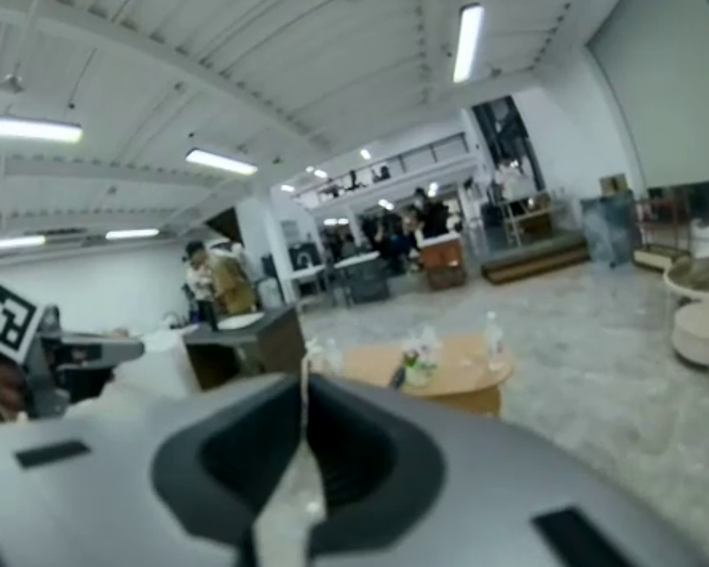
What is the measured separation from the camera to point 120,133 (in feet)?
4.645

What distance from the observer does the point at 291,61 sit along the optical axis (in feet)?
5.315

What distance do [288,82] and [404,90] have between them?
66.56 inches

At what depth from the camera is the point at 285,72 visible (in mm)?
1742

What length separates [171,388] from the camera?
199.3 centimetres

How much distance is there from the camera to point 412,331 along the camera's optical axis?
2578 mm

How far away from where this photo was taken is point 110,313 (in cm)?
355.3

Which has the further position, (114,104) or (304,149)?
(304,149)

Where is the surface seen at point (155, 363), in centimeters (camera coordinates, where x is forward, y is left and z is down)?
(194.8, 204.7, 91.9)

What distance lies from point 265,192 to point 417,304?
136.79 inches

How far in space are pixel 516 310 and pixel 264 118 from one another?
130.62 inches

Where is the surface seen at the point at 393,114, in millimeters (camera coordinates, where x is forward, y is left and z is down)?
(3352, -733, -2684)

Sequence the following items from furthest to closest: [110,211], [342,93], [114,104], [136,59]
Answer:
[110,211], [342,93], [114,104], [136,59]

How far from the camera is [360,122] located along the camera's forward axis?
336.1cm

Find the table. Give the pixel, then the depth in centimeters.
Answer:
(463, 374), 94.6 centimeters

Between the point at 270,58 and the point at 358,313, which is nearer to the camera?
the point at 270,58

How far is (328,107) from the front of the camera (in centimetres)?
266.2

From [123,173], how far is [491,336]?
3928 mm
